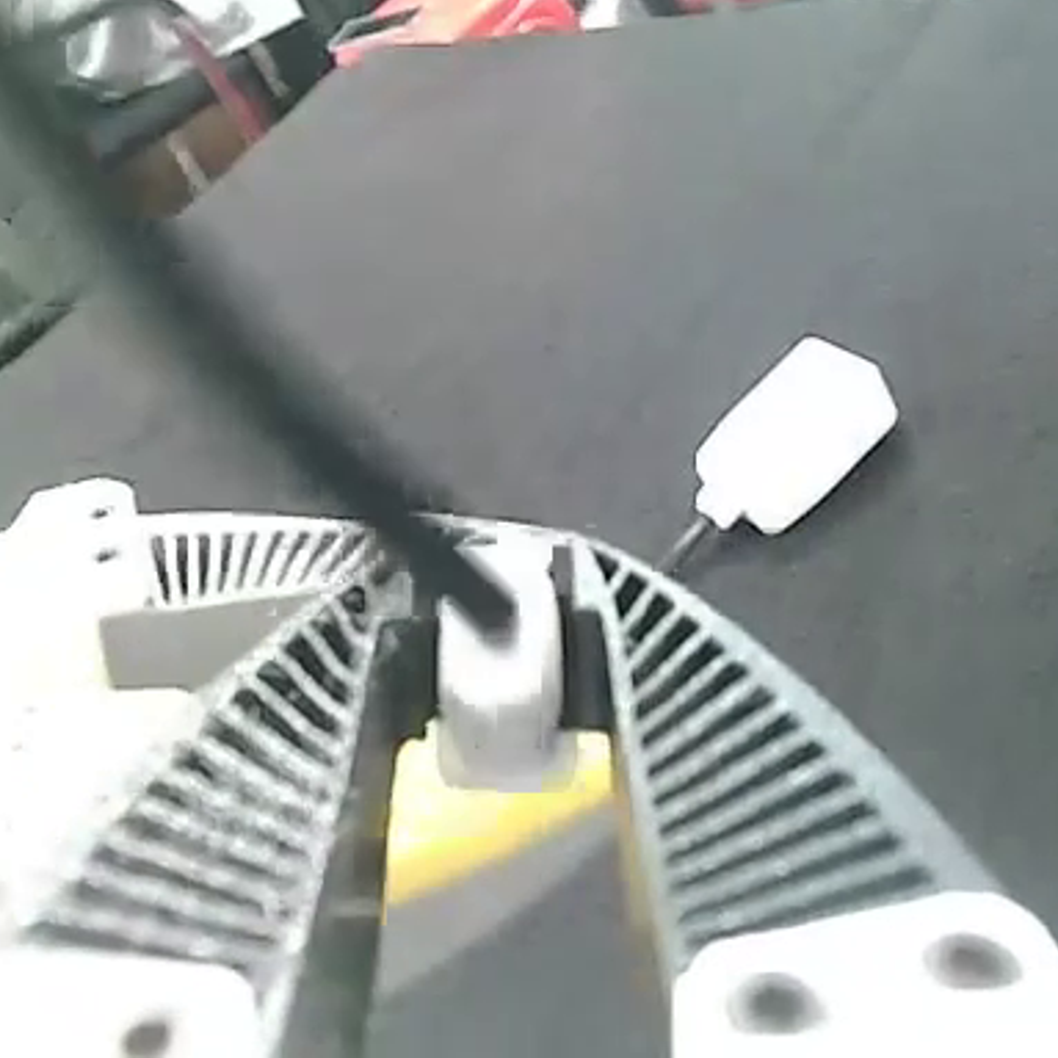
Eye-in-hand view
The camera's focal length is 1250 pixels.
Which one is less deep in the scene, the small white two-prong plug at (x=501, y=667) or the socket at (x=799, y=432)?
The small white two-prong plug
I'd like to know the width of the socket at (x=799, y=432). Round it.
3 cm
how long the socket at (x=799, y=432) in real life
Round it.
6 cm
